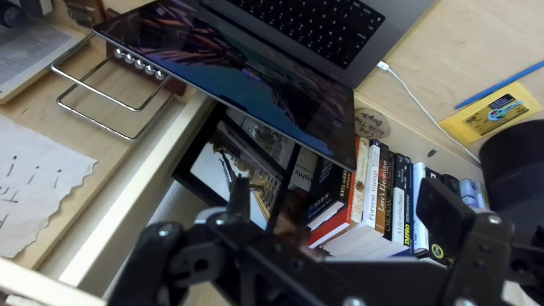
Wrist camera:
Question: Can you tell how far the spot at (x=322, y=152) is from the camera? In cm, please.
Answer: 37.9 centimeters

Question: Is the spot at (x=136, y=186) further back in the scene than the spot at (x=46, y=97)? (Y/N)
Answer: N

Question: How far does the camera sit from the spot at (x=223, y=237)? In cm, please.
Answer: 10.5 centimeters

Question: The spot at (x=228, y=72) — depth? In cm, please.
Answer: 41.8 centimeters

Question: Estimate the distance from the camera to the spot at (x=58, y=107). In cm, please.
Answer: 58.7 centimeters

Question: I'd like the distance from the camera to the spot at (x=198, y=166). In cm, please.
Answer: 46.2 centimeters

